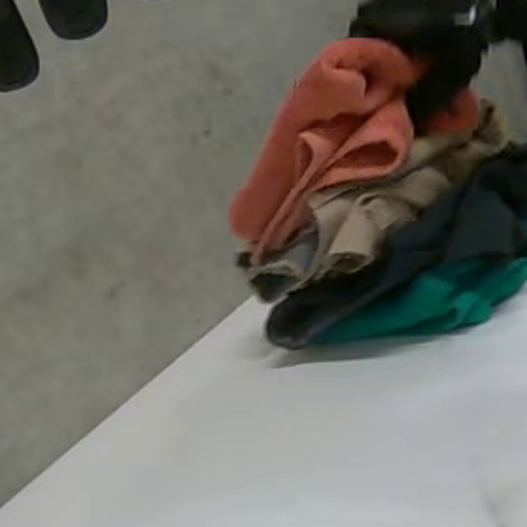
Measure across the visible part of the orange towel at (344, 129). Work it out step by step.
Physical span ≈ 17.2 cm
Edges: (288, 240), (389, 43)
Span in the image = √((389 − 288)² + (240 − 43)²) = 221 px
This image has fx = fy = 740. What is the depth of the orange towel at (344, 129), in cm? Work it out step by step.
Depth = focal length × physical span ÷ span in the image = 740 × 17.2 ÷ 221 = 57.6 cm
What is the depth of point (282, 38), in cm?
107.8
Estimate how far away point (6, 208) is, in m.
0.742
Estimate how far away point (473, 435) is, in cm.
44.4
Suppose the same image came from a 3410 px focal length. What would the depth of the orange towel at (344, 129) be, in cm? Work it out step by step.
Depth = focal length × physical span ÷ span in the image = 3410 × 17.2 ÷ 221 = 265.4 cm
